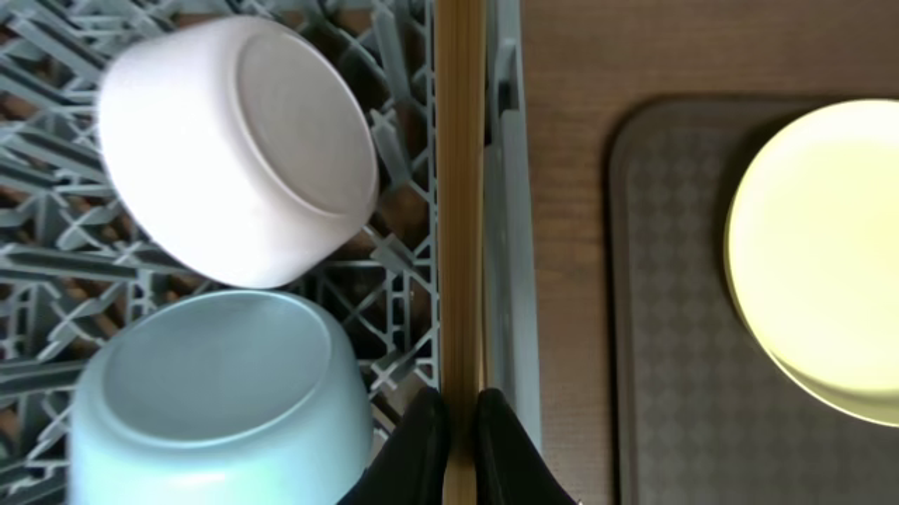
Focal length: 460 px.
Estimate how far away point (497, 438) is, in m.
0.071
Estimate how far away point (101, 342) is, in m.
0.256
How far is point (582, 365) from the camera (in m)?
0.268
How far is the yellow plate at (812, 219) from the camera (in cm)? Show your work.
True size ≈ 16.3 cm
Edge pixels: (811, 112), (811, 393)
Size in the image = 393 − 112 = 281 px
Distance = focal length × true size / size in the image = 460 × 16.3 / 281 = 26.7 cm
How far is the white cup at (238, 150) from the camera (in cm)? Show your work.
True size ≈ 10.2 cm
Edge pixels: (157, 38), (319, 260)
Size in the image = √((319 − 157)² + (260 − 38)²) = 275 px
Distance = focal length × true size / size in the image = 460 × 10.2 / 275 = 17.1 cm
